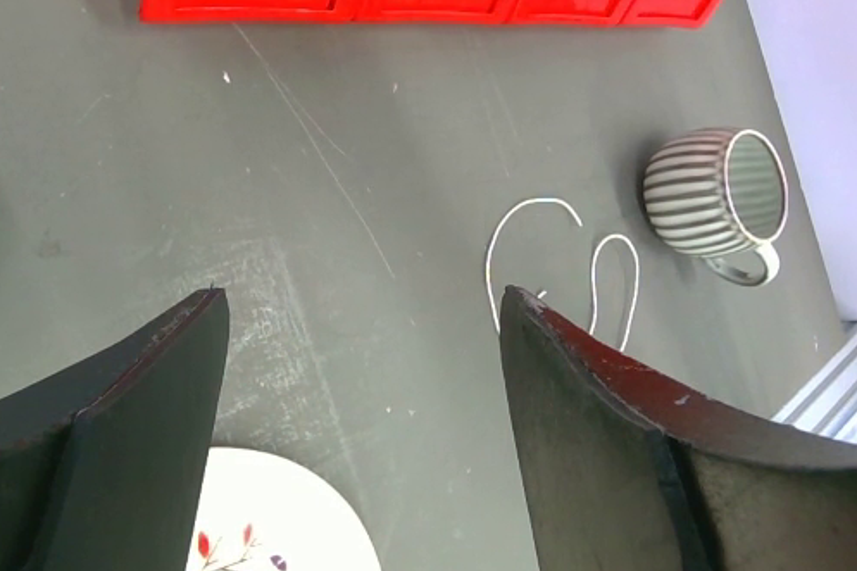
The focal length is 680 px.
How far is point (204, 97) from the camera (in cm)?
35.8
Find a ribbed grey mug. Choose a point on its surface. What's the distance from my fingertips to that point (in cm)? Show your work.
Where the fingertips would meet: at (359, 305), depth: about 14.9 cm
Ribbed grey mug: at (716, 183), depth: about 48.3 cm
Forward = object depth - fingertip depth = 48.3 - 14.9 = 33.4 cm
Right of the fingertips: about 26.0 cm
Down from the fingertips: about -4.4 cm
Total distance = sqrt(forward^2 + right^2 + down^2) = sqrt(33.4^2 + 26.0^2 + (-4.4)^2) = 42.6 cm
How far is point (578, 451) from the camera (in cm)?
9.5
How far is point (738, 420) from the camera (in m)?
0.078
